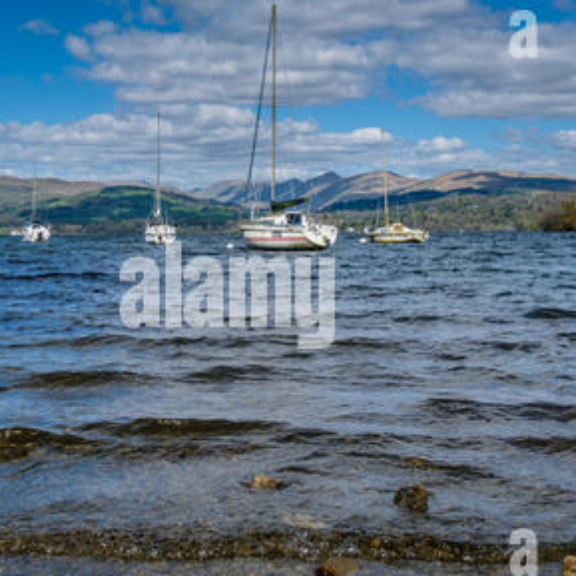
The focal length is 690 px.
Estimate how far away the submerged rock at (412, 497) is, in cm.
650.8
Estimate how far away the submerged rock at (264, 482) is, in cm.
705.3
